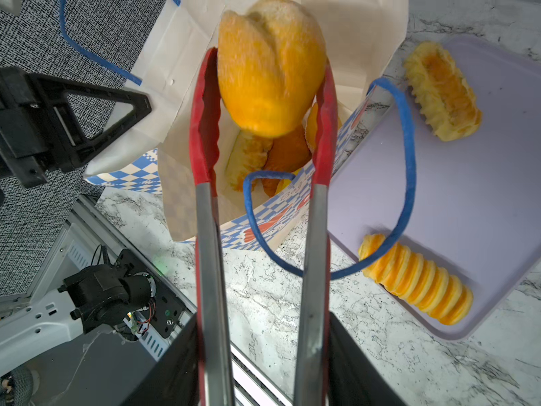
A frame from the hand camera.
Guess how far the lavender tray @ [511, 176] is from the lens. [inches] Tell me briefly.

13.2 inches.

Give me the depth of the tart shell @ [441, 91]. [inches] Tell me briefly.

Approximately 13.1 inches.

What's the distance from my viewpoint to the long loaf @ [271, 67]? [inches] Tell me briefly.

The camera is 4.2 inches from the long loaf @ [271, 67].

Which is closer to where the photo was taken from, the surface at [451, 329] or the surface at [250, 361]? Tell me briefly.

The surface at [451, 329] is the nearer one.

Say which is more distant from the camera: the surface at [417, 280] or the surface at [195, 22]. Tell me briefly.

The surface at [417, 280] is the farther one.

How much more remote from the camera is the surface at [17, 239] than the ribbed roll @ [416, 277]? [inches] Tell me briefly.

by 8.2 inches

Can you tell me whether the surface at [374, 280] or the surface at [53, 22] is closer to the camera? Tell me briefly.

The surface at [374, 280] is closer to the camera.

